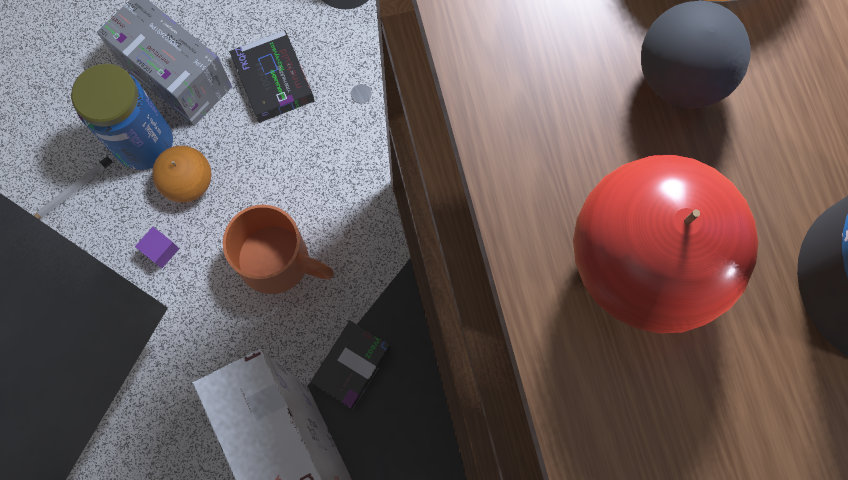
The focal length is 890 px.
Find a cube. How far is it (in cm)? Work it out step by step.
Position in the image: (157, 247)
Edge pixels: (144, 236), (170, 258)
Apparent span = √((170 - 144)² + (258 - 236)²) = 34 px
Physical span ≈ 3.5 cm
Distance = focal length × physical span / apparent span = 890 × 3.5 / 34 = 91.6 cm
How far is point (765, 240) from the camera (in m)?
0.37
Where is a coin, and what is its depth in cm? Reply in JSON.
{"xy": [361, 93], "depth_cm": 101.0}
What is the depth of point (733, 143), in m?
0.38
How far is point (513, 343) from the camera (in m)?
0.36
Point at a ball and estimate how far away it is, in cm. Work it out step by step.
Position in the image: (695, 54)
Edge pixels: (641, 54), (750, 54)
Apparent span = 750 - 641 = 109 px
Physical span ≈ 4.2 cm
Distance = focal length × physical span / apparent span = 890 × 4.2 / 109 = 34.3 cm
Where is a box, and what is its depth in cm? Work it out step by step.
Position in the image: (166, 59)
Edge pixels: (114, 15), (217, 100)
Apparent span = √((217 - 114)² + (100 - 15)²) = 134 px
Physical span ≈ 13.8 cm
Distance = focal length × physical span / apparent span = 890 × 13.8 / 134 = 91.7 cm
